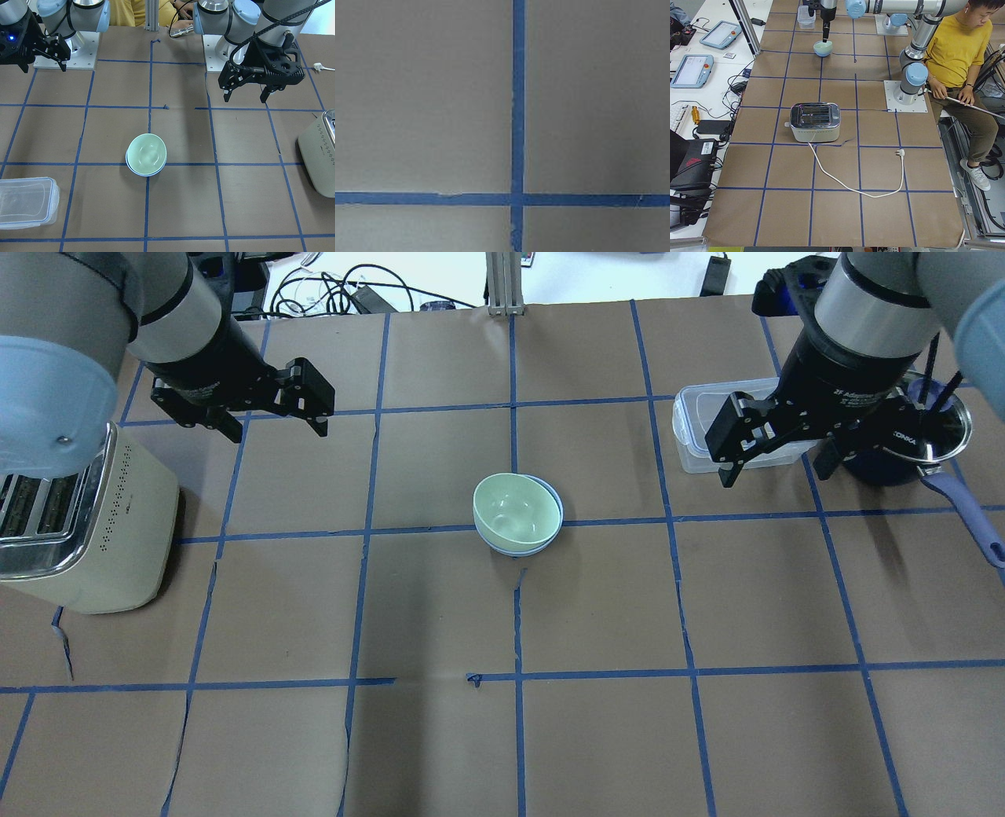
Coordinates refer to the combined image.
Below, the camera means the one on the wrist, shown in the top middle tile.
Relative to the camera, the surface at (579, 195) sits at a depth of 0.47 meters.
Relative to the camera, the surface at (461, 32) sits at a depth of 0.48 meters.
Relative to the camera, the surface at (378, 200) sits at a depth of 0.47 meters.
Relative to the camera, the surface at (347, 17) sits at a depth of 0.48 meters.
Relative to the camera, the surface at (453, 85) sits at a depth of 0.48 meters.
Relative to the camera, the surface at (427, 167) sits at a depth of 0.47 meters.
